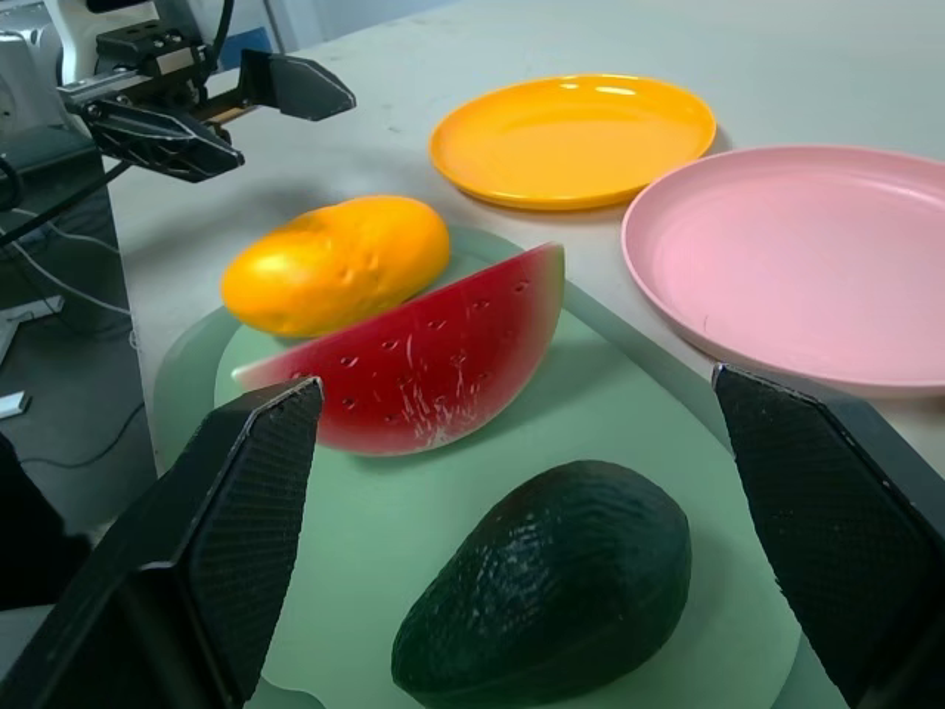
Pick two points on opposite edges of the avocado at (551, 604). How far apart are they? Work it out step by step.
True span ≈ 5.2 cm
Edge pixels: (466, 537), (634, 670)
Apparent span = √((634 − 466)² + (670 − 537)²) = 214 px
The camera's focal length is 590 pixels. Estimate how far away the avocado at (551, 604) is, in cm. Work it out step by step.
Depth = focal length × true span / apparent span = 590 × 5.2 / 214 = 14.3 cm
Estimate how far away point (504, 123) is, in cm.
44.7
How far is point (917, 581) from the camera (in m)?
0.058
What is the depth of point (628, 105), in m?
0.431
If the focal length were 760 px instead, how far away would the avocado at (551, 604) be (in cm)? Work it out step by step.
Depth = focal length × true span / apparent span = 760 × 5.2 / 214 = 18.5 cm
